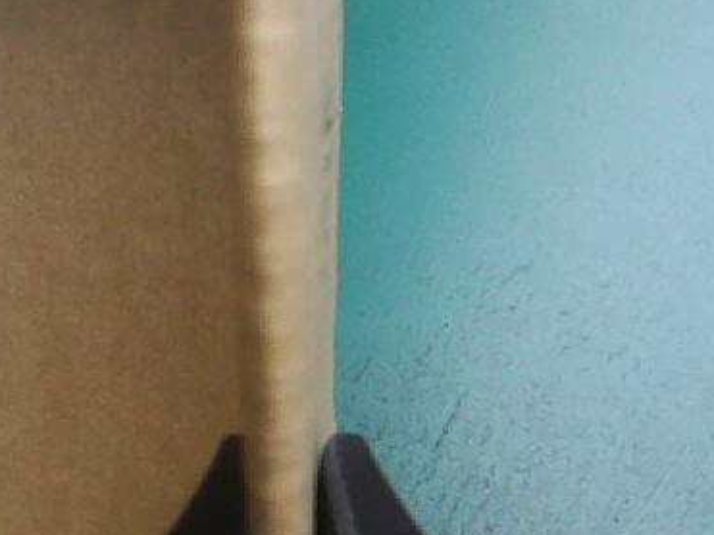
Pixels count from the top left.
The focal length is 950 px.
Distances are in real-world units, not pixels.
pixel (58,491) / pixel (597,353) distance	12 inches.
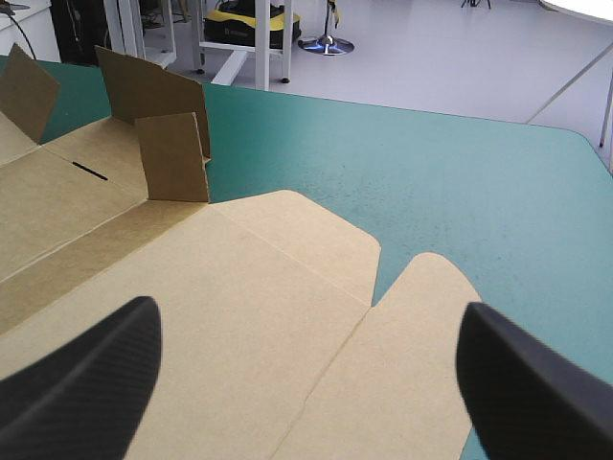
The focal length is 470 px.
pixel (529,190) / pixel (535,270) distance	6 inches.
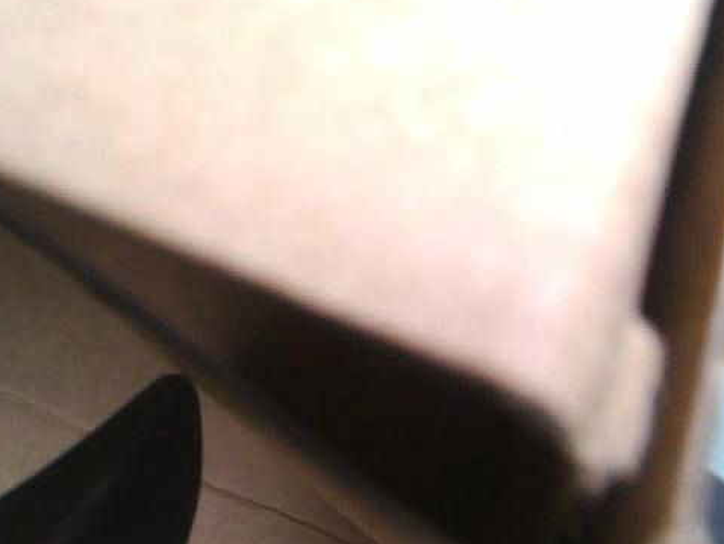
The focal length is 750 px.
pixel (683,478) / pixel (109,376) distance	7 inches.
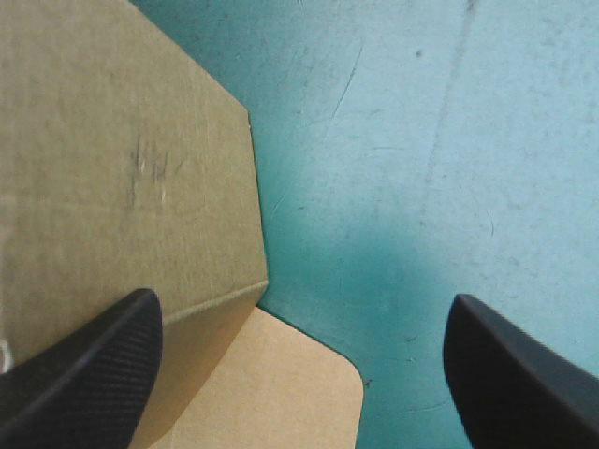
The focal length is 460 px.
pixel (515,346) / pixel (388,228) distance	6 inches.
